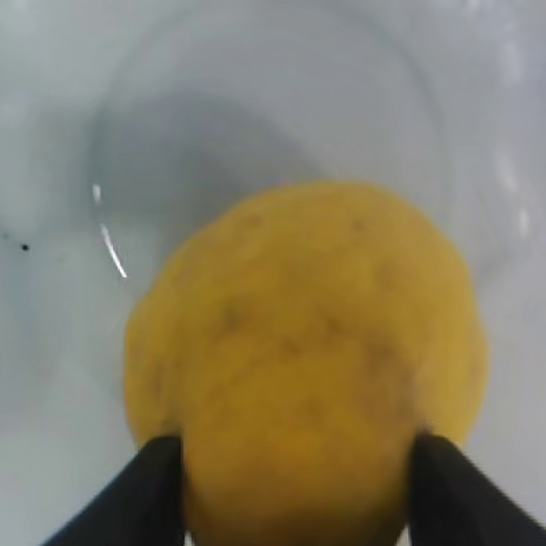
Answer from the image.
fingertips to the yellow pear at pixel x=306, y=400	3 centimeters.
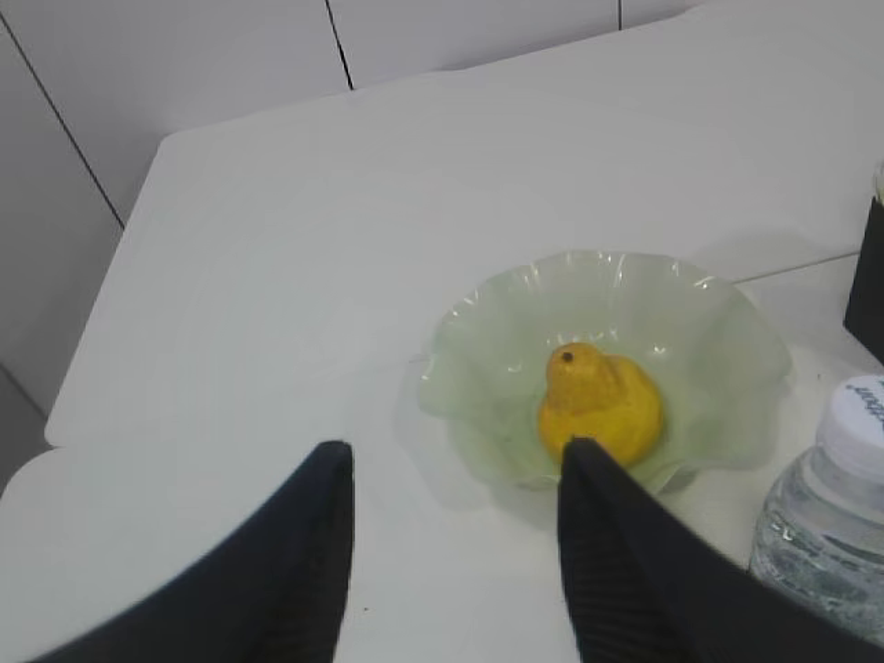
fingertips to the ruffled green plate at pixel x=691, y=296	38 centimeters.
